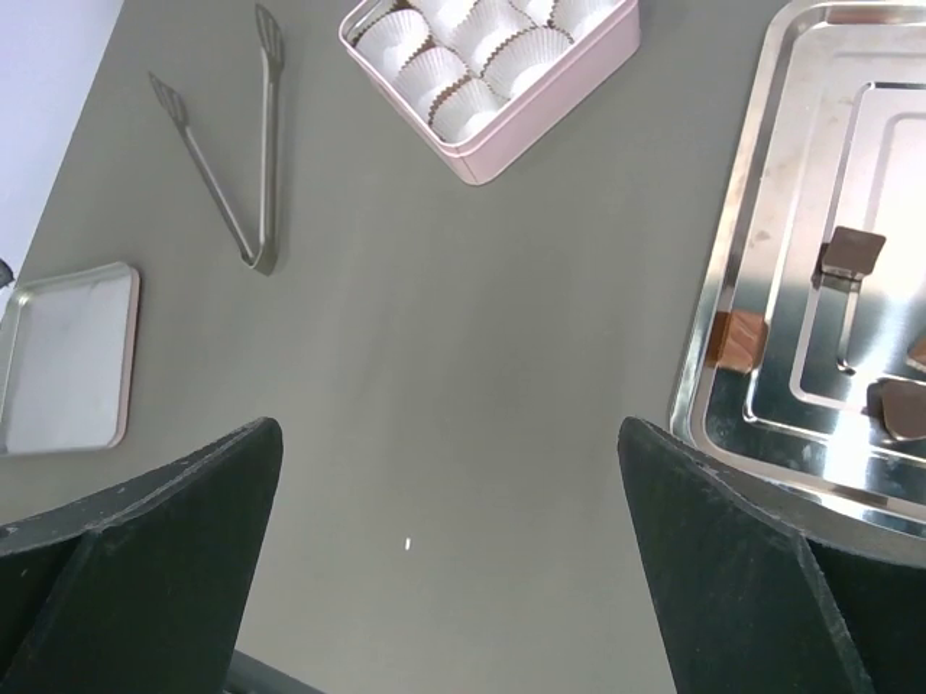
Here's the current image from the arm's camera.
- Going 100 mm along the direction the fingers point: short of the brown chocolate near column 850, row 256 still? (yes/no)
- yes
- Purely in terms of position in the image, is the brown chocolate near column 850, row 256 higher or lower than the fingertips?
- higher
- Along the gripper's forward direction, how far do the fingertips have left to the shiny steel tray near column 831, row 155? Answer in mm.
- 258 mm
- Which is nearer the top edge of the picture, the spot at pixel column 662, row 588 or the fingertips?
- the fingertips
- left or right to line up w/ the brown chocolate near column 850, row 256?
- right
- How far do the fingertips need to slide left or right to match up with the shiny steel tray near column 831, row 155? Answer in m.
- right: 0.249 m
